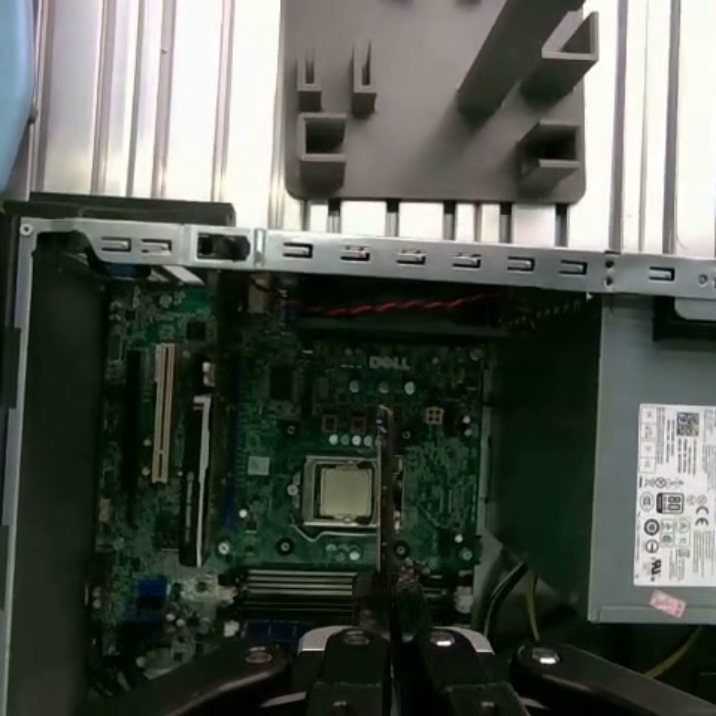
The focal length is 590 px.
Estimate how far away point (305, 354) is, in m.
0.38
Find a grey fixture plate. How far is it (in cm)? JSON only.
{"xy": [442, 90], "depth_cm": 40.1}
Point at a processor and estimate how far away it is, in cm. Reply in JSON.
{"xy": [339, 494], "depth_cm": 37.7}
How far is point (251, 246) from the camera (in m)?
0.23
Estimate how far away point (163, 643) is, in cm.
36.9
